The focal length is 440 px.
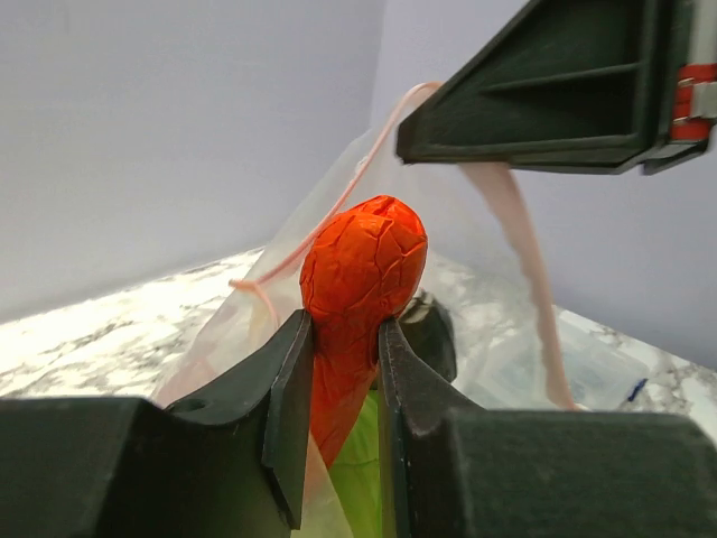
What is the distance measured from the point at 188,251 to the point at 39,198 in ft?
0.711

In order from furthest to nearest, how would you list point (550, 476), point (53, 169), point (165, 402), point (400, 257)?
point (53, 169) > point (165, 402) > point (400, 257) > point (550, 476)

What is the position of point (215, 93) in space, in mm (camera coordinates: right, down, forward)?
(-203, -251, 607)

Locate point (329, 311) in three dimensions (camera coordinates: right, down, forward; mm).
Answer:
(-10, 11, 135)

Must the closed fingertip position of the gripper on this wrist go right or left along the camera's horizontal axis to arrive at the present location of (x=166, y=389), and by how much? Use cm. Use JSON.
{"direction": "left", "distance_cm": 19.2}

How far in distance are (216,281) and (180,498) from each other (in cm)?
63.7

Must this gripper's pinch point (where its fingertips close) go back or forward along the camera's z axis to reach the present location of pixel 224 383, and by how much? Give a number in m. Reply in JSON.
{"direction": "back", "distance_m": 0.062}

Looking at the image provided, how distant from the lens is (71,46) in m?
0.457

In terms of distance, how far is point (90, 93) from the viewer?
1.599 feet

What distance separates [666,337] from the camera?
26.46 inches

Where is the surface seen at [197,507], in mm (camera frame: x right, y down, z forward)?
(-20, 28, 52)

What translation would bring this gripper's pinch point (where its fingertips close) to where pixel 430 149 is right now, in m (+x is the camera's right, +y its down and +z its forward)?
(0.032, -0.064, 0.012)

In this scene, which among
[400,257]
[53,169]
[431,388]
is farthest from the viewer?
[53,169]

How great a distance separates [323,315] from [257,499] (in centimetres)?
7.0

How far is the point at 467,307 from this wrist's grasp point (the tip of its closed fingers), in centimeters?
56.6

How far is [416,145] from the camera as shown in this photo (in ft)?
0.534

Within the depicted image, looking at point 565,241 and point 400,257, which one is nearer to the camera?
point 400,257

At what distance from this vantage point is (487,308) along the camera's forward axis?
0.691 metres

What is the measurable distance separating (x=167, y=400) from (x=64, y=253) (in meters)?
0.252

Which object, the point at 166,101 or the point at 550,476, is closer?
the point at 550,476

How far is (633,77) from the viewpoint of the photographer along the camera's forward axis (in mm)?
129

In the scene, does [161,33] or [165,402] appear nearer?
[165,402]

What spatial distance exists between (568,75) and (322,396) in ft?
0.435

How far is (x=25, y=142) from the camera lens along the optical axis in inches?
18.11

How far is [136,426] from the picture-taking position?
0.039 meters

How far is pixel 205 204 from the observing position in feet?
2.194

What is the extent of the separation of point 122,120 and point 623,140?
0.560 metres
